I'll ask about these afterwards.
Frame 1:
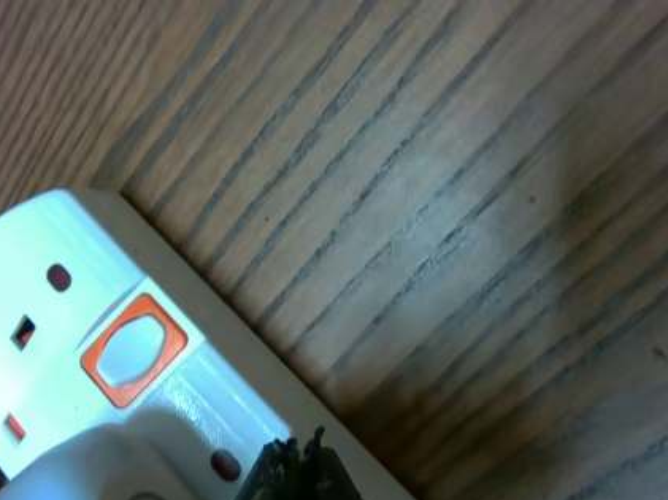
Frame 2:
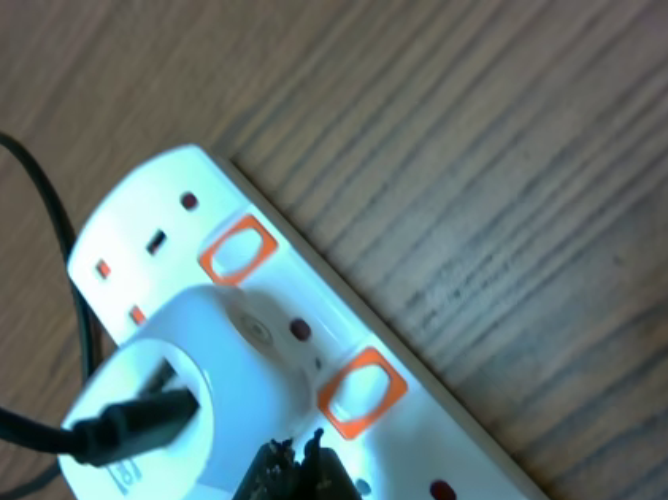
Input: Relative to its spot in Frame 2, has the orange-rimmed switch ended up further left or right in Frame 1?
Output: left
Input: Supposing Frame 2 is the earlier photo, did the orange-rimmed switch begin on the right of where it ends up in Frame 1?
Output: yes
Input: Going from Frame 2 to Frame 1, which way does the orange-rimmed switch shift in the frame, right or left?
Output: left
